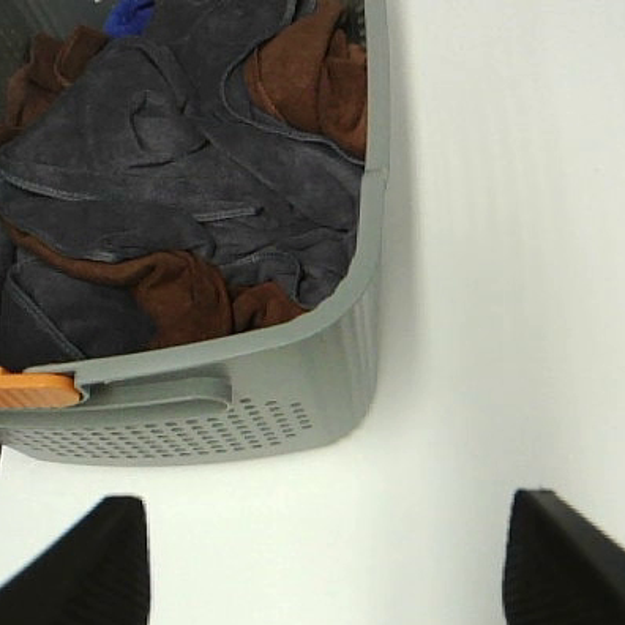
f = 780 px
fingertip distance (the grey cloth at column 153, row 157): 42 centimetres.
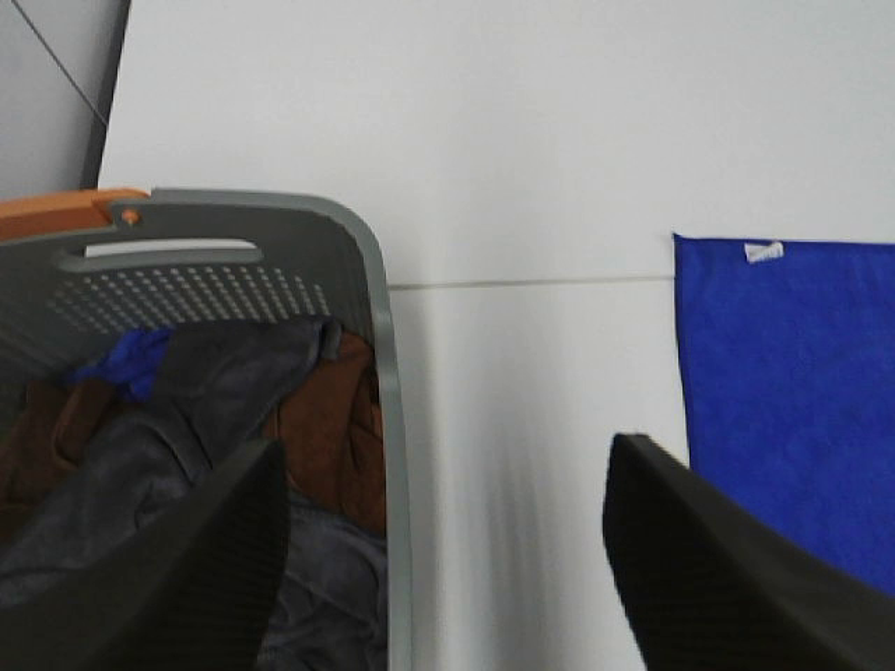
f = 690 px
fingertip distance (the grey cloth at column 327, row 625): 36 centimetres.
